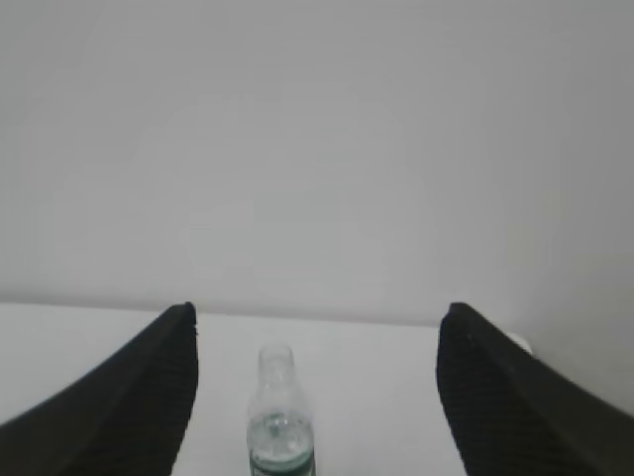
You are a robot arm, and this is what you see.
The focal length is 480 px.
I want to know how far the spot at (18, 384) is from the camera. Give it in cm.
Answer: 61.1 centimetres
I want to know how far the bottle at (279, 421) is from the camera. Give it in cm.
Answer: 40.7 centimetres
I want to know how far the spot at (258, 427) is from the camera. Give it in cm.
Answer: 41.5 centimetres
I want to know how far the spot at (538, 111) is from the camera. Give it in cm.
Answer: 58.9 centimetres
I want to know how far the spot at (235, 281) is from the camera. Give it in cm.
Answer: 75.0 centimetres
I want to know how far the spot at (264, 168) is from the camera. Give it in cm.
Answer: 65.6 centimetres
